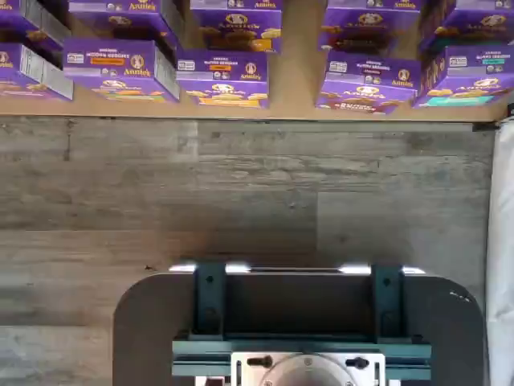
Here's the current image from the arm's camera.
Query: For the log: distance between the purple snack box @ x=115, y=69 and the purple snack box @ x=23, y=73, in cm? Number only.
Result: 15.5
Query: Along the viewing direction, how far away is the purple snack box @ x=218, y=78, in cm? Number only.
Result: 72.0
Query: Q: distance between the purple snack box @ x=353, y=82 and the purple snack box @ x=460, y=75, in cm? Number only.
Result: 15.6
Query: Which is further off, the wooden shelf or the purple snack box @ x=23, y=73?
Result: wooden shelf
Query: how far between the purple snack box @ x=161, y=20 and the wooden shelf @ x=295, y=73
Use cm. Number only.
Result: 27.3
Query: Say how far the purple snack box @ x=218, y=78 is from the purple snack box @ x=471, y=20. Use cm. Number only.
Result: 38.7
